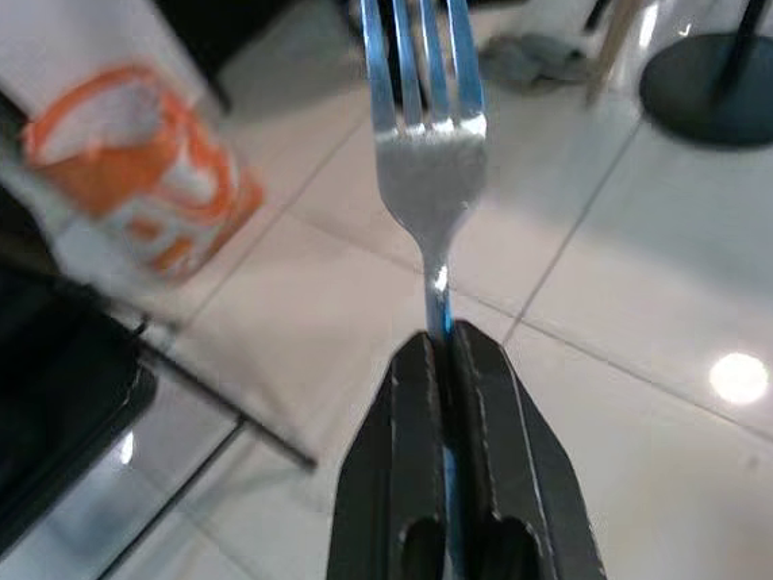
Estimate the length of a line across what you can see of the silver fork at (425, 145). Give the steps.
True span ~ 2.3 cm
Edges: (376, 151), (484, 140)
Span in pixels = sqrt((484 - 376)**2 + (151 - 140)**2) = 109 px
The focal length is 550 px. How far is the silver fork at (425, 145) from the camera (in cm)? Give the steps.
Distance from the camera = focal length * true span / span in pixels = 550 * 2.3 / 109 = 11.6 cm
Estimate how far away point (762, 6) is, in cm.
85.9
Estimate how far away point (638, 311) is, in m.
0.848
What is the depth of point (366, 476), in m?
0.070
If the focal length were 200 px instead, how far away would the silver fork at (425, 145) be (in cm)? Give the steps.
Distance from the camera = focal length * true span / span in pixels = 200 * 2.3 / 109 = 4.2 cm
